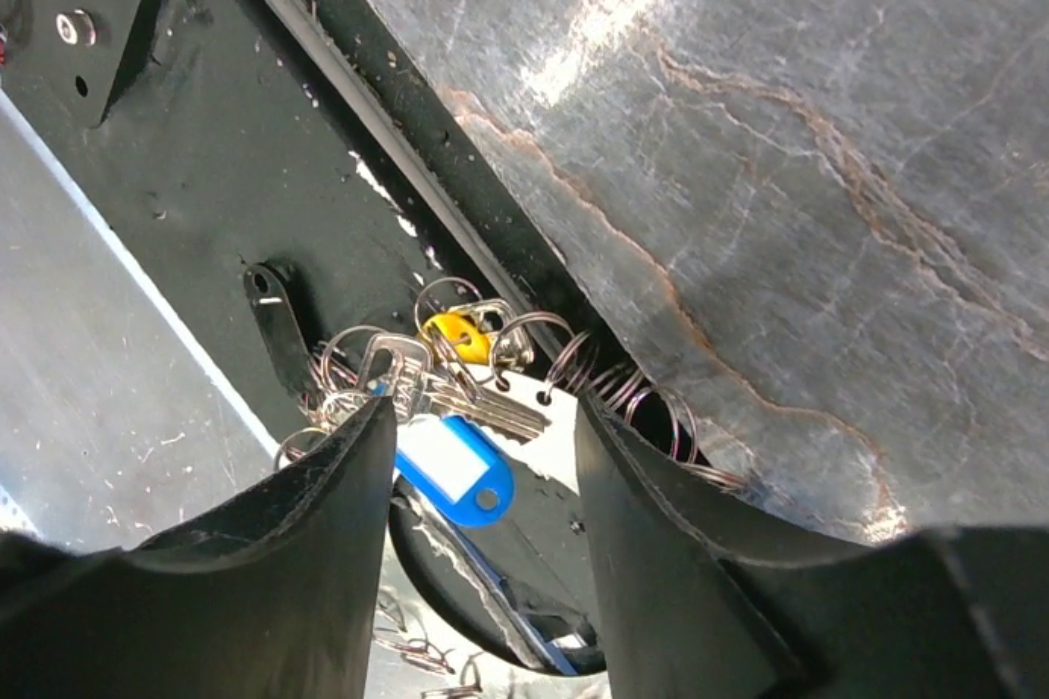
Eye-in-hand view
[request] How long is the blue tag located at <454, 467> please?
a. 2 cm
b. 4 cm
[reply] b.
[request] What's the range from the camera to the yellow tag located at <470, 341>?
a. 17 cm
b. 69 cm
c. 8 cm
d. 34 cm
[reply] a.
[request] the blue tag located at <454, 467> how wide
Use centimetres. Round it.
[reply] 2 cm
